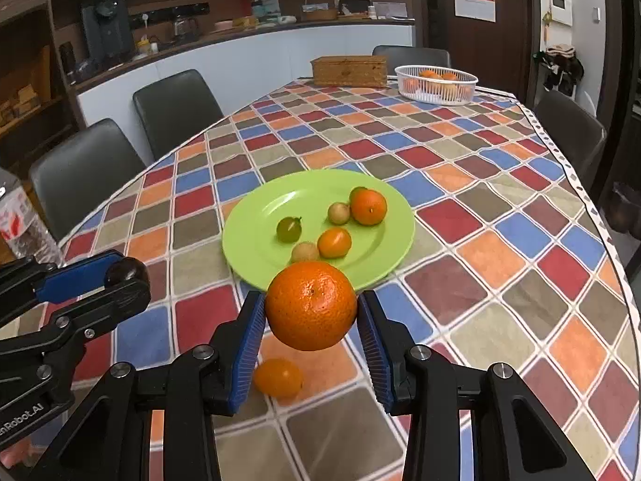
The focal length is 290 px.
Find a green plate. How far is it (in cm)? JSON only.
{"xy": [253, 251], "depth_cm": 31.0}
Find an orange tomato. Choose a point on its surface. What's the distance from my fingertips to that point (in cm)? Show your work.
Where the fingertips would meet: at (313, 299), depth ≈ 12.9 cm
Orange tomato: at (334, 243), depth ≈ 28.4 cm
Ahead = object depth − fingertip depth = 28.4 − 12.9 = 15.5 cm
Right of the fingertips ≈ 2.1 cm
Down from the fingertips ≈ -1.3 cm
Straight-line distance = √(ahead² + right² + down²) = √(15.5² + 2.1² + (-1.3)²) = 15.7 cm
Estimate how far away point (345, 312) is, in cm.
11.0
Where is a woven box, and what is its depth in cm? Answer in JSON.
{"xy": [367, 70], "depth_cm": 84.6}
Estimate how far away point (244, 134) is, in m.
0.63
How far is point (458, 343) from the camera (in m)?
0.21
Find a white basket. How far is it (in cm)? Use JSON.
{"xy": [437, 91], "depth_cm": 71.2}
